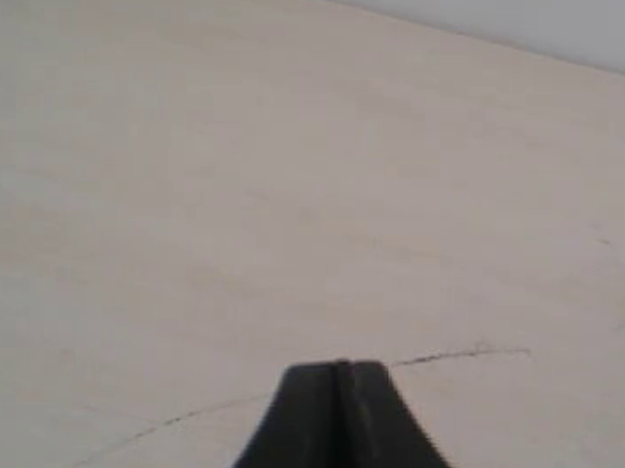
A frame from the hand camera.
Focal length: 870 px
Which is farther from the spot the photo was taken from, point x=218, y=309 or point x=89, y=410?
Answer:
point x=218, y=309
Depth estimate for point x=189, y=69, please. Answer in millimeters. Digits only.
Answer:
544
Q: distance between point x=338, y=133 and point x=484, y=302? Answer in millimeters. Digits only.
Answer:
154
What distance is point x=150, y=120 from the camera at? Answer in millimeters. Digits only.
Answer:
491
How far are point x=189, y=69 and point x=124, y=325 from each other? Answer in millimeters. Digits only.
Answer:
230
